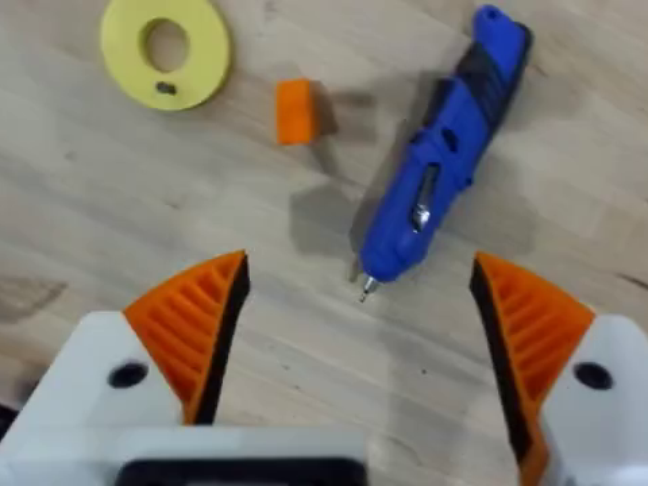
Can you measure the blue screwdriver at 440,149 to point 440,27 (millimetres)? Answer in a sentence.
=> Measured point to point, the blue screwdriver at 440,149 and point 440,27 are 93 millimeters apart.
How far away from the viewer does the blue screwdriver at 440,149 sit (millimetres)? Answer in a sentence.
=> From where the picture was taken, the blue screwdriver at 440,149 is about 334 millimeters away.
Estimate the distance that separates point 384,377 and point 348,70. Measure in millimetres. Answer in a sentence.
=> The straight-line distance between point 384,377 and point 348,70 is 256 millimeters.
I'd like to know which is nearer the camera: point 384,377 or point 636,104. Answer in a sentence.
=> Weighing point 384,377 against point 636,104 for camera distance, the nearer is point 636,104.
